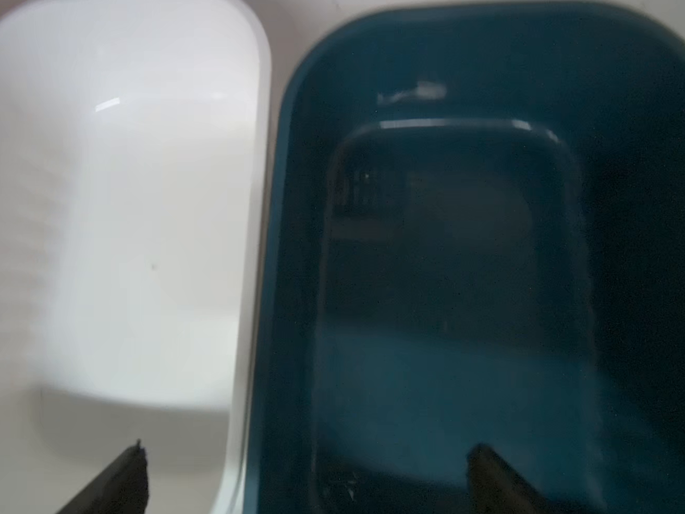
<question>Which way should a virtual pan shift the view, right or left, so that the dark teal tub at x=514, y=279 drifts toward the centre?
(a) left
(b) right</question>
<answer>(b) right</answer>
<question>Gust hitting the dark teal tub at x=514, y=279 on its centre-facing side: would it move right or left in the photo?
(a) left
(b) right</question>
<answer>(b) right</answer>
